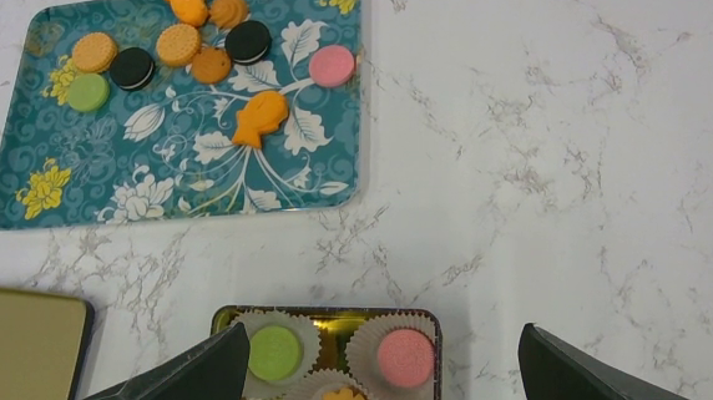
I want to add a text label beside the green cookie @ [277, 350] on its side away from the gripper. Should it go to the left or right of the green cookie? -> left
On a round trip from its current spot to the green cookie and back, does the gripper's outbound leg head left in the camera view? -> yes
